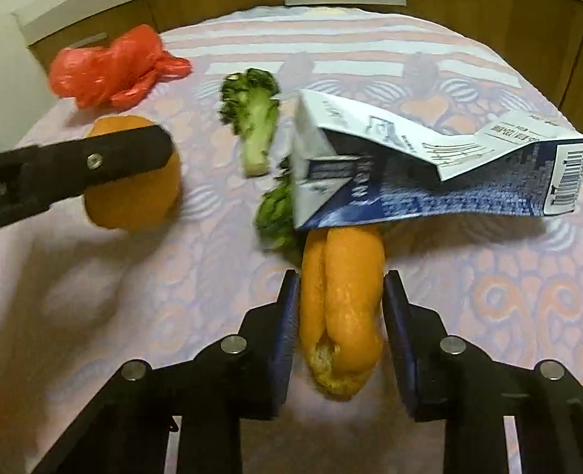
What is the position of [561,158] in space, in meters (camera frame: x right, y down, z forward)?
(0.107, -0.030, 0.099)

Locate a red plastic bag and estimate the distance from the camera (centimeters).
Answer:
(111, 73), 23.1 centimeters

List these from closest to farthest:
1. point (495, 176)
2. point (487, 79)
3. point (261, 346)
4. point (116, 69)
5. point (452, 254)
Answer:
point (261, 346) → point (495, 176) → point (452, 254) → point (487, 79) → point (116, 69)

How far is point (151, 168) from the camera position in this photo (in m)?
0.129

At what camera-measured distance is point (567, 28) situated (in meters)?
0.224

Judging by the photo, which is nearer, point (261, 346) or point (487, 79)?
point (261, 346)

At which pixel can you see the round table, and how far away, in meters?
(534, 283), 0.123 meters

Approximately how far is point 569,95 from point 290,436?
47.5 cm

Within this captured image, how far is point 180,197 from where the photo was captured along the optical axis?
191 mm

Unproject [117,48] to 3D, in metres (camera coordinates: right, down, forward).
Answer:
(-0.157, -0.152, 0.225)

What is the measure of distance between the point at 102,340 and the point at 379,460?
0.142 m

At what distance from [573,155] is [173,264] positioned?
195 mm

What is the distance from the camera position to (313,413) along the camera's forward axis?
0.119 m

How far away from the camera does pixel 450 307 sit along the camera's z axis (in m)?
0.128

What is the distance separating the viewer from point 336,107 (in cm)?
12.0

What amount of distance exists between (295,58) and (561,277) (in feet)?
0.825

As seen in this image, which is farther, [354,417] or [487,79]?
[487,79]

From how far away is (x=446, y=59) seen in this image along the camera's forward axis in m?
0.215

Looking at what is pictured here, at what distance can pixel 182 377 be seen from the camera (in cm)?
7.6
